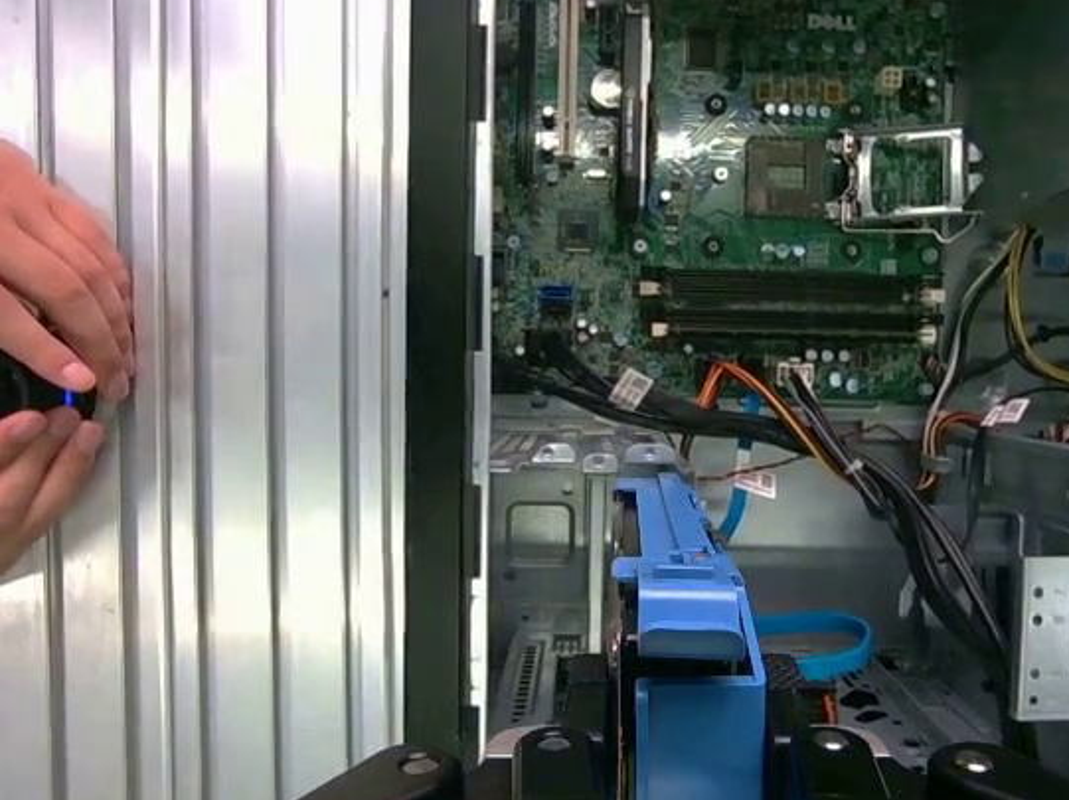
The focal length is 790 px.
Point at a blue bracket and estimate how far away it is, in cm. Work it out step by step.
Pixel: (700, 680)
Edge pixels: (638, 663), (758, 653)
Span in pixels = √((758 − 638)² + (663 − 653)²) = 120 px
True span ≈ 2.0 cm
Distance from the camera = focal length × true span ÷ span in pixels = 790 × 2.0 ÷ 120 = 13.2 cm
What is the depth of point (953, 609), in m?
0.32
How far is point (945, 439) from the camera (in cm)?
40.8
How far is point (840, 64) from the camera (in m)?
0.42
